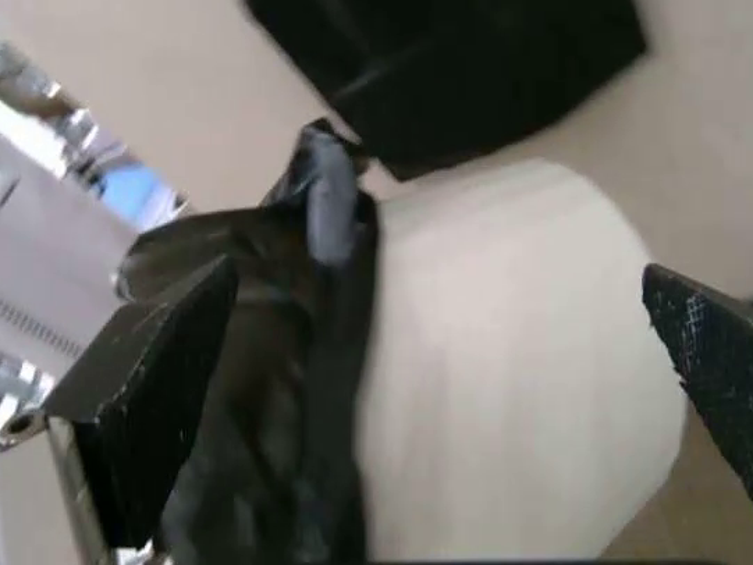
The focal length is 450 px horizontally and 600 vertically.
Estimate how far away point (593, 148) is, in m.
0.478
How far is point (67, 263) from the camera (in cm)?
118.1
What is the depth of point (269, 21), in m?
0.457
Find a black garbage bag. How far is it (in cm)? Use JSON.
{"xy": [450, 39], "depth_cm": 40.0}
